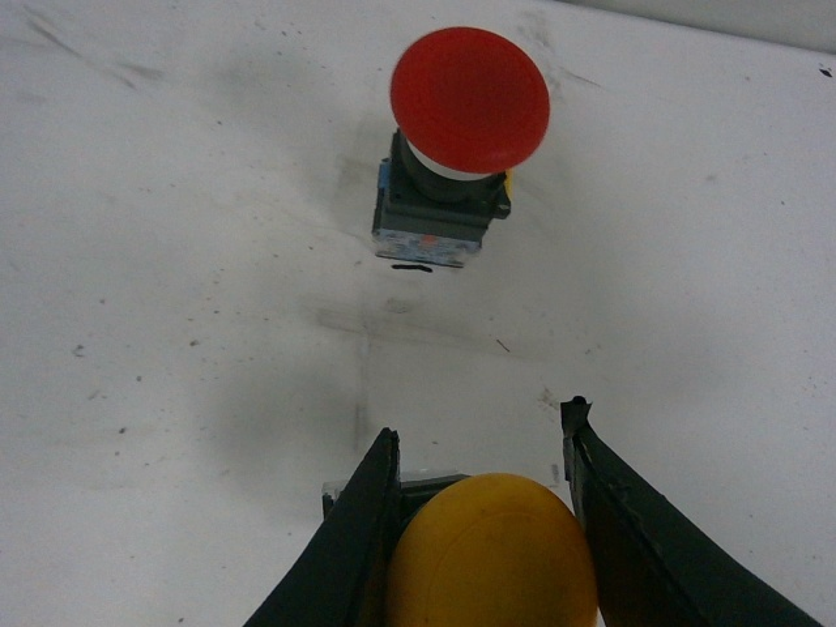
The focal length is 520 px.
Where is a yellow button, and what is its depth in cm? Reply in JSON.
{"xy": [486, 554], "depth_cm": 7.5}
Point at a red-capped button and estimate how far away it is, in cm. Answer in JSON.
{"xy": [452, 132], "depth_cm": 11.6}
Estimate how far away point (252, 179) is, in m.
0.18
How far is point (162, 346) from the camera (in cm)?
16.6
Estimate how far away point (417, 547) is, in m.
0.08
